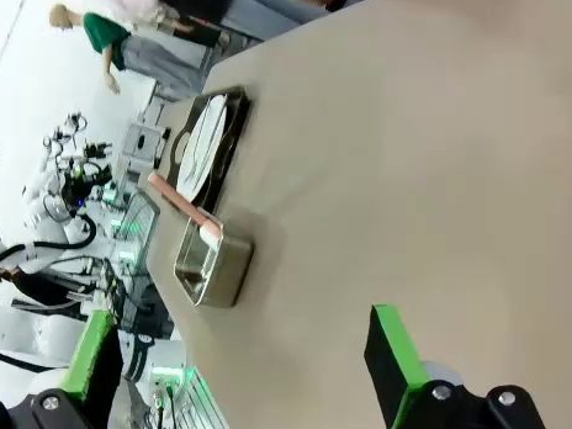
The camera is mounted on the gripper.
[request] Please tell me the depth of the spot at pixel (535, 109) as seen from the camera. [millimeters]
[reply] It's about 298 mm away.
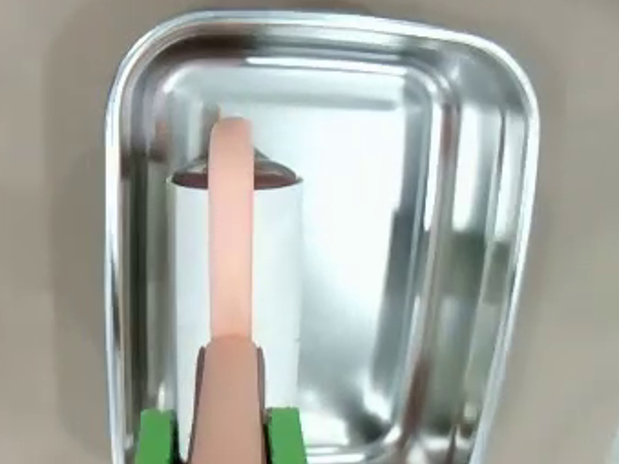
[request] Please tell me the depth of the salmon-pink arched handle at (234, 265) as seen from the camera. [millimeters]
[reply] It's about 170 mm away.
